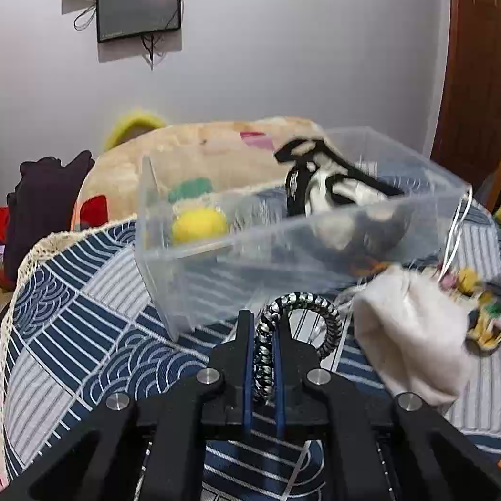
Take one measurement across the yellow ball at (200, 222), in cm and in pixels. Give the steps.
True size ≈ 4.5 cm
Edges: (171, 229), (225, 217)
Size in the image = √((225 - 171)² + (229 - 217)²) = 55 px
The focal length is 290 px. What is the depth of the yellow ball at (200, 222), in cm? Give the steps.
Depth = focal length × true size / size in the image = 290 × 4.5 / 55 = 23.7 cm
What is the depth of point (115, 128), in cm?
126.4
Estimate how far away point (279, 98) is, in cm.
149.8
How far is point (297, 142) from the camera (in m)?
0.286
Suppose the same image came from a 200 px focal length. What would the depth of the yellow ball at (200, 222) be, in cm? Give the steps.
Depth = focal length × true size / size in the image = 200 × 4.5 / 55 = 16.4 cm
